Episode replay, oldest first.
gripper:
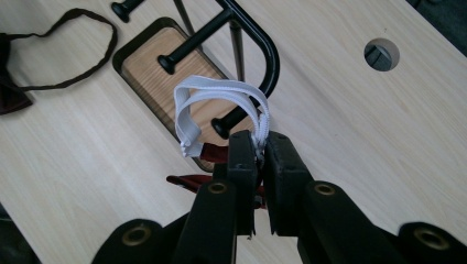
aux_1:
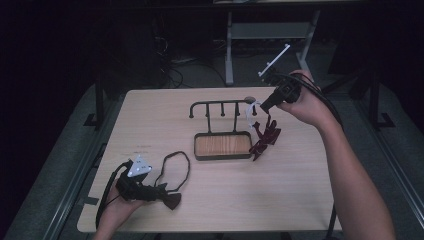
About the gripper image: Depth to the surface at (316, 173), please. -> 309 mm.
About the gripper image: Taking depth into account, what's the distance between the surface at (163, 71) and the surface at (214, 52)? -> 74 mm.
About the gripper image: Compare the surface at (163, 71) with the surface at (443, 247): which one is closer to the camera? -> The surface at (443, 247).
